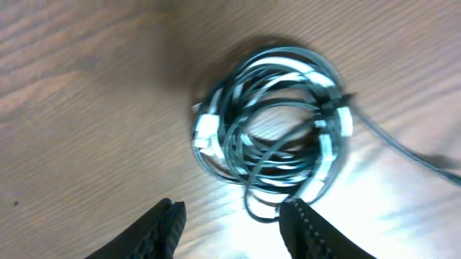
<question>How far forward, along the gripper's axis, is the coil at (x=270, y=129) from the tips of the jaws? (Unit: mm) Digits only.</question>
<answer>108</answer>
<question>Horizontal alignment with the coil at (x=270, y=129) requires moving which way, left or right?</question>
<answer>right</answer>
